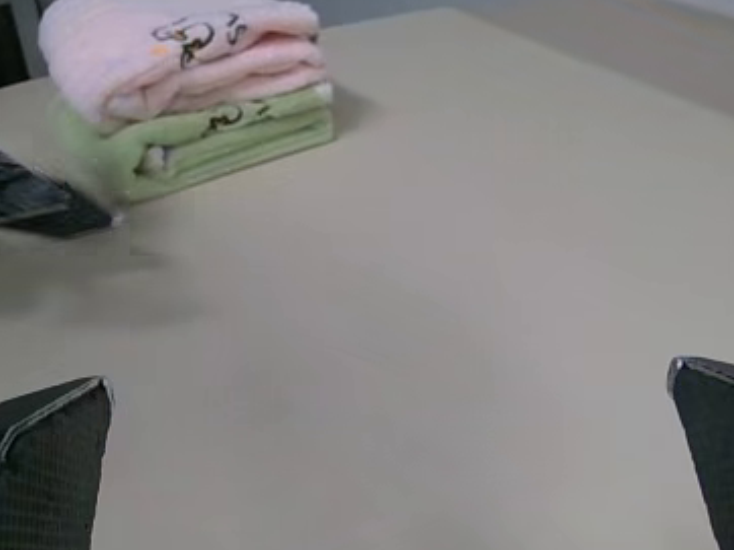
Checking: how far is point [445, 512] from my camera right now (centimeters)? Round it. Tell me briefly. 26 cm.
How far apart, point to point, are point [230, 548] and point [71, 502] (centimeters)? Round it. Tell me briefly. Around 18 cm.
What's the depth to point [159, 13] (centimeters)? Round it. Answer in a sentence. The camera is 50 cm from point [159, 13].
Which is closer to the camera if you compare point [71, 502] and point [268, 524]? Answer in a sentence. That's point [71, 502].
